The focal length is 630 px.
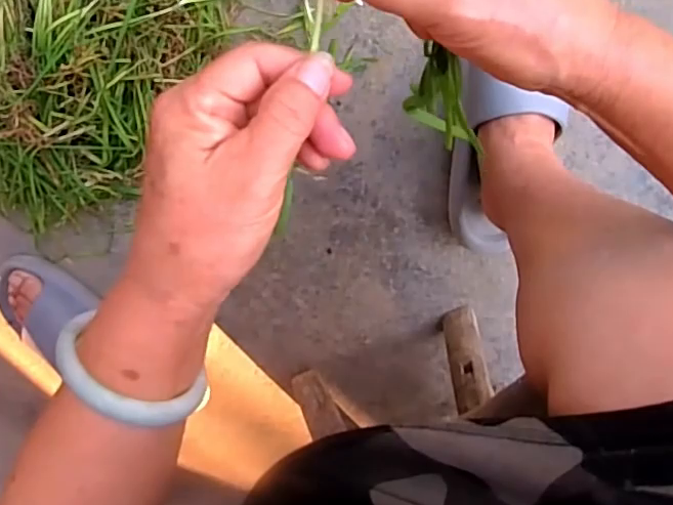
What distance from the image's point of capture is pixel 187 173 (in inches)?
9.35

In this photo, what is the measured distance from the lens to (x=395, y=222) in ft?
2.049

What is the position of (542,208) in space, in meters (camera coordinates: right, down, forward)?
(0.135, -0.024, 0.398)

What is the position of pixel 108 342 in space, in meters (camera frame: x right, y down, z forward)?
(-0.098, 0.042, 0.262)

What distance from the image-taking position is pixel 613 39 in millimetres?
213

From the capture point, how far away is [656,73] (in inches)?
8.53

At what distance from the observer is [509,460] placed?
22.9 cm

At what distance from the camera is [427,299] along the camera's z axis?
67.7cm

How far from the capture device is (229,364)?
2.328 feet

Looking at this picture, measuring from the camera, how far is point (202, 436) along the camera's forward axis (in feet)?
2.502

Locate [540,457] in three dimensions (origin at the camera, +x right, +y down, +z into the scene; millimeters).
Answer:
(76, 79, 218)

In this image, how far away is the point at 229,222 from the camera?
0.793 ft
